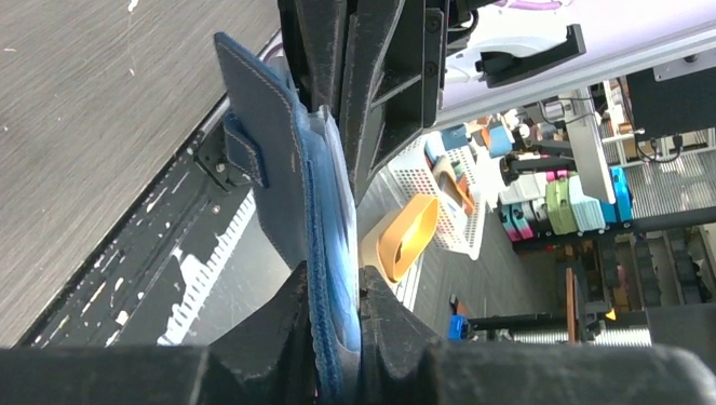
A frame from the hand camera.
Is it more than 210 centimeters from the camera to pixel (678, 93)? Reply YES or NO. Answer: NO
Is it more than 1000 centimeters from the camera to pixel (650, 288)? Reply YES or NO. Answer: NO
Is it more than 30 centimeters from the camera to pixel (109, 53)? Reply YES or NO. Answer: YES
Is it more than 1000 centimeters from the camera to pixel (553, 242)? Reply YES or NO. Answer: NO
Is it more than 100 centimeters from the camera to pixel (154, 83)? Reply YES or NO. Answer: NO
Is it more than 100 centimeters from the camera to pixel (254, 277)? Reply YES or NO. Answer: NO
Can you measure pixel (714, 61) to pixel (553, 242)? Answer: They're about 424.7 centimeters apart.
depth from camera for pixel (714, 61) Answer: It's roughly 82.6 centimeters from the lens.
